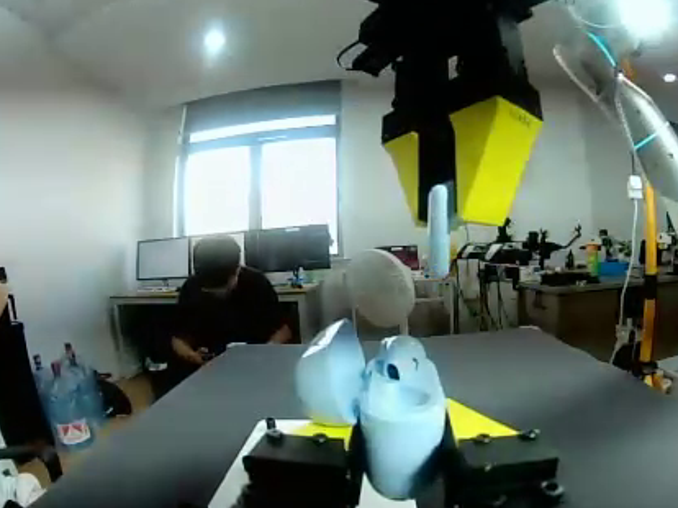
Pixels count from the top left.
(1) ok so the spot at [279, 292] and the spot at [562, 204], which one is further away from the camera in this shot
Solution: the spot at [562, 204]
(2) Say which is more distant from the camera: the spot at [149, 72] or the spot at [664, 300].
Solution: the spot at [149, 72]
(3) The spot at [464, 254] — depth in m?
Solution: approx. 2.13 meters
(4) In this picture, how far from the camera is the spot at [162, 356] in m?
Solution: approx. 2.14 meters
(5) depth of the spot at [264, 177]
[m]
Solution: approx. 3.02 meters
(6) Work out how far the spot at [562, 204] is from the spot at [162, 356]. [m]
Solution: approx. 3.43 meters
